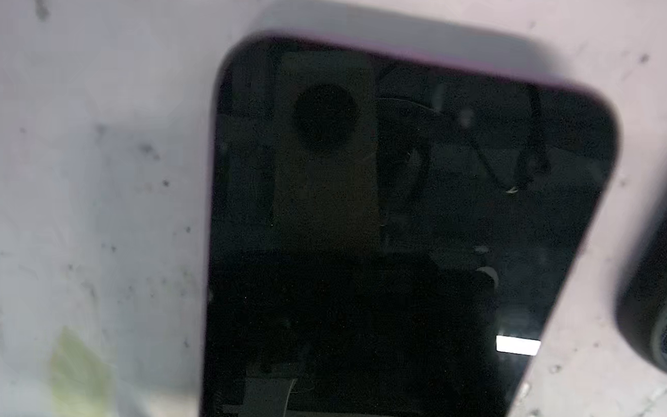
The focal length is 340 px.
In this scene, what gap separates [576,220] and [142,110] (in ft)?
0.290

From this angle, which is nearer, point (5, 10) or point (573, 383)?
point (5, 10)

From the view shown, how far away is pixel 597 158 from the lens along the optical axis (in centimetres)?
6.8

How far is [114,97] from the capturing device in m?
0.069

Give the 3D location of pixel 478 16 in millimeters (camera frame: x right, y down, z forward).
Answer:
(26, -32, 69)

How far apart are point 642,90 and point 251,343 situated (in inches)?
3.57

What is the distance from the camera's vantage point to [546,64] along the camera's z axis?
71mm

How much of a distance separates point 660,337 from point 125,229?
0.118 m

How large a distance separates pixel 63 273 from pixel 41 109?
0.033 metres

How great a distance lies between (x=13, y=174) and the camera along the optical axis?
0.233ft

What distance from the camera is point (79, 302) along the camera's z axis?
0.254ft

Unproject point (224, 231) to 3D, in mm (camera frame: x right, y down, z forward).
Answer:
(-21, 5, 66)

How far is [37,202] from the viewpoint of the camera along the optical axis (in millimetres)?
72

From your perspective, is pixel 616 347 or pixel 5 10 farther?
pixel 616 347

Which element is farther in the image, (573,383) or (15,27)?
(573,383)

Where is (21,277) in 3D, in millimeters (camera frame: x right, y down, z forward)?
(-73, 15, 76)

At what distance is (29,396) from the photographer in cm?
8.2

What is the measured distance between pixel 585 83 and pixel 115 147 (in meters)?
0.094

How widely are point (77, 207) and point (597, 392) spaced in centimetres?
13.4

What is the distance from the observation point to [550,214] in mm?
69

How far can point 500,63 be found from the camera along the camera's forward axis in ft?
0.232
